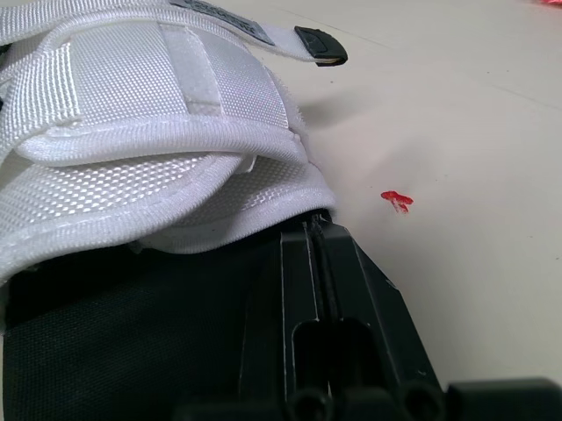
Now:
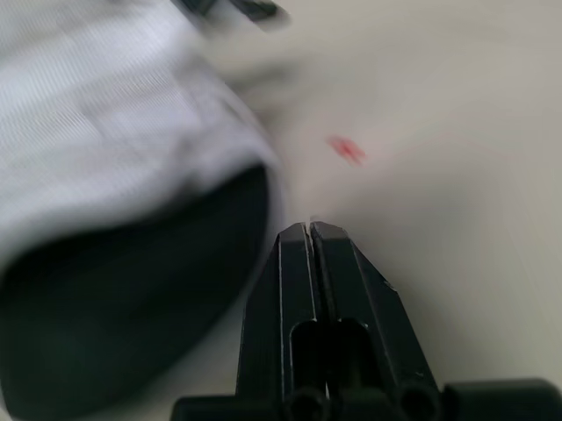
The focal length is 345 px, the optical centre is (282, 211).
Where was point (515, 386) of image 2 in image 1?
on the gripper
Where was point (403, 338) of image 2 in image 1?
on the gripper
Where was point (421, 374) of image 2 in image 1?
on the gripper
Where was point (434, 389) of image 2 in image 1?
on the gripper
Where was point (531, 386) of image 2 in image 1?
on the gripper
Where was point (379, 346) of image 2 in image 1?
on the gripper
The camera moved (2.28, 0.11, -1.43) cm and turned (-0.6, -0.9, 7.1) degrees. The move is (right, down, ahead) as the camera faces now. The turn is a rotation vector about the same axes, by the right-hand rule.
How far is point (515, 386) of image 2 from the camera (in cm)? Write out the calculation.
In image 1: it moves with the camera, so can't triangulate
Estimated depth ≈ 4.8 cm
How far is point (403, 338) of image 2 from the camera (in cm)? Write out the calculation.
In image 1: it moves with the camera, so can't triangulate
Estimated depth ≈ 6.0 cm
